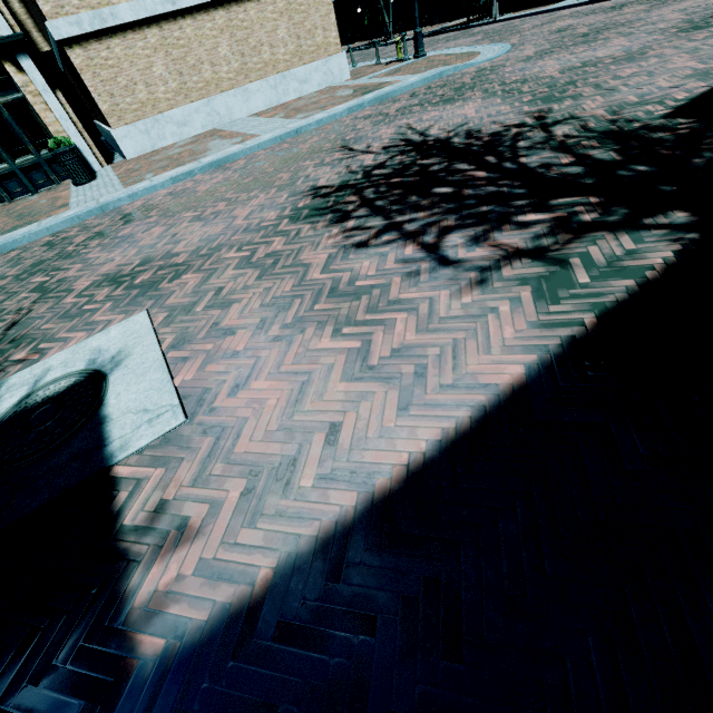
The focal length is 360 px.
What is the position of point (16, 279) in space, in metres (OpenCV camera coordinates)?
(-5.59, -1.27, 5.86)

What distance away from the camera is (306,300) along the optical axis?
339 centimetres

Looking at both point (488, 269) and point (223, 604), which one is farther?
point (488, 269)

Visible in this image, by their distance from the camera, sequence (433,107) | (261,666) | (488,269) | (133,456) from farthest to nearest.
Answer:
(433,107)
(488,269)
(133,456)
(261,666)

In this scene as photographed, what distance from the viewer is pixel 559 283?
9.02 feet

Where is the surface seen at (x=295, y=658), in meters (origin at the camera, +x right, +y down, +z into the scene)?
(-0.25, 1.23, 1.45)

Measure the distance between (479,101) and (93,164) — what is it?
39.5 ft

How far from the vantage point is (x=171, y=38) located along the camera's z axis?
11430 mm

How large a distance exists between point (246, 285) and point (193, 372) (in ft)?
4.23

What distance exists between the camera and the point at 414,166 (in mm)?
5449

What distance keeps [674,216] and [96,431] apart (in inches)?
197

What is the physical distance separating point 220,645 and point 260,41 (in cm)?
1697

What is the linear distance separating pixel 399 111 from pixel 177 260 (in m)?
6.77

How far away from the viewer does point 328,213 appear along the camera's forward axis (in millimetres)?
4867

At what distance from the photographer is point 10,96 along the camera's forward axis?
10.3m

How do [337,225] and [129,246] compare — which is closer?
[337,225]

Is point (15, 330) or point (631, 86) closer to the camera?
point (15, 330)

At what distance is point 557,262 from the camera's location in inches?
116

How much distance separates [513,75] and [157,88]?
36.3 feet

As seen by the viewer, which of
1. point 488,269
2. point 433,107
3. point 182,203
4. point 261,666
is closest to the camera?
point 261,666

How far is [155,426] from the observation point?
2.60 m

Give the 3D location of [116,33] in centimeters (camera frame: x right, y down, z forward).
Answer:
(-723, -972, 1074)

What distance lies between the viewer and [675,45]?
284 inches
